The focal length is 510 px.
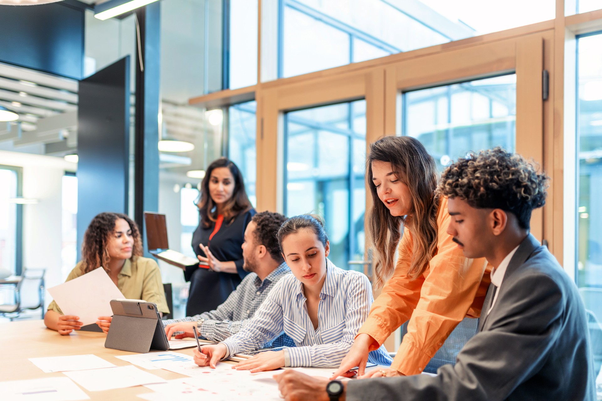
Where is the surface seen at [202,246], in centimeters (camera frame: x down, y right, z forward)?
(27, -58, 300)

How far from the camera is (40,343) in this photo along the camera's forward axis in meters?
2.13

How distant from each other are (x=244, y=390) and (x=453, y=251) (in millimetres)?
672

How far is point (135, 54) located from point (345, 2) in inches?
73.1

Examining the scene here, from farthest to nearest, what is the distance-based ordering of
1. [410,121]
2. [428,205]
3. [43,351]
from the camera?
[410,121], [43,351], [428,205]

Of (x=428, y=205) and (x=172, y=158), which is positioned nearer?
(x=428, y=205)

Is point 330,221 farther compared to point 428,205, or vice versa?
point 330,221

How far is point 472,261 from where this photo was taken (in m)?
1.36

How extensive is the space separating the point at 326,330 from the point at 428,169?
68 centimetres

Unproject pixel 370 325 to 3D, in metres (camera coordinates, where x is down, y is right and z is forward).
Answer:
(0.37, 0.21, 1.53)

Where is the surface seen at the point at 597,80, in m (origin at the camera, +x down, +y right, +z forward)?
(-0.64, 1.58, 2.72)

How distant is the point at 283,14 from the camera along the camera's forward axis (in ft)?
13.9

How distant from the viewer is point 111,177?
13.1ft

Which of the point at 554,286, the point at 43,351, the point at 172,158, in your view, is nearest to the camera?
the point at 554,286

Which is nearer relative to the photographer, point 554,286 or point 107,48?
point 554,286

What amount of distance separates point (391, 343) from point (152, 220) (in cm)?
167

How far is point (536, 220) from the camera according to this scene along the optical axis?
271cm

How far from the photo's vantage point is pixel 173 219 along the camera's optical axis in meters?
5.44

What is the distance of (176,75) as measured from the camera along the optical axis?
16.2 ft

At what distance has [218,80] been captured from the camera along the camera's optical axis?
15.1 feet

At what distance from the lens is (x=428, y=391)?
102cm

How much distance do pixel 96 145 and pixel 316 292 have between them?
2.95 meters

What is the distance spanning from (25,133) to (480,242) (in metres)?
4.23
